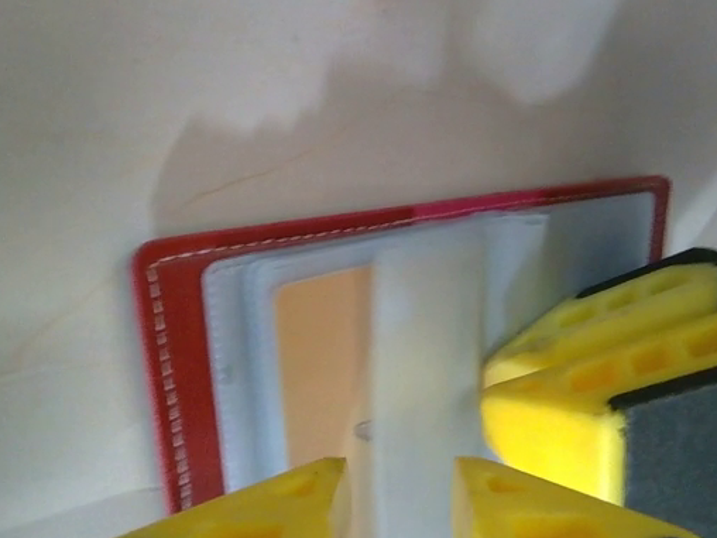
Estimate how far from the lens the tan card @ column 318, row 363 is. Answer in inches. 4.5
If you stretched a string from the pale leaf @ column 418, row 363 straight to the tan card @ column 318, row 363, how long would it be in inches? 1.0
Quick one: the table @ column 151, row 84 nearer the lens than point column 366, row 441? Return a boolean. True
Is the pale leaf @ column 418, row 363 or is the holder @ column 151, row 363 the farther one from the camera? pale leaf
From this vantage point, how far off is point column 572, row 218 in inches? 5.9
Tell me how far into the scene point column 531, row 239 sits, measured from the camera. Answer in inches. 5.6
Measure the holder @ column 151, row 363 to point column 366, row 441, straight line. Answer in inches. 2.0
